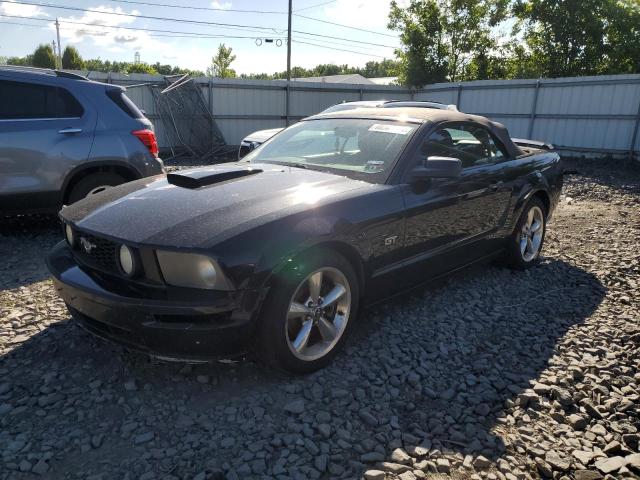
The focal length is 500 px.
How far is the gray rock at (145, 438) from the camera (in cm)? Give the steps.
Endpoints: (134, 441), (154, 434)
Physical size ≈ 9.7 cm
Size in pixels = √((154 − 134)² + (441 − 434)²) = 21 px
Depth = focal length × physical size / size in pixels = 500 × 9.7 / 21 = 231.0 cm
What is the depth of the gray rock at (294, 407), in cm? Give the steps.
Endpoints: (283, 407), (304, 407)
Physical size ≈ 10.9 cm
Size in pixels = 304 − 283 = 21 px
Depth = focal length × physical size / size in pixels = 500 × 10.9 / 21 = 259.5 cm
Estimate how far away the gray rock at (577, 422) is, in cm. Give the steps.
Endpoints: (567, 419), (587, 419)
Physical size ≈ 11.0 cm
Size in pixels = 587 − 567 = 20 px
Depth = focal length × physical size / size in pixels = 500 × 11.0 / 20 = 275.0 cm
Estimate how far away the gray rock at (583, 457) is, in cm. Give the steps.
Endpoints: (571, 454), (594, 457)
Physical size ≈ 10.9 cm
Size in pixels = √((594 − 571)² + (457 − 454)²) = 23 px
Depth = focal length × physical size / size in pixels = 500 × 10.9 / 23 = 237.0 cm
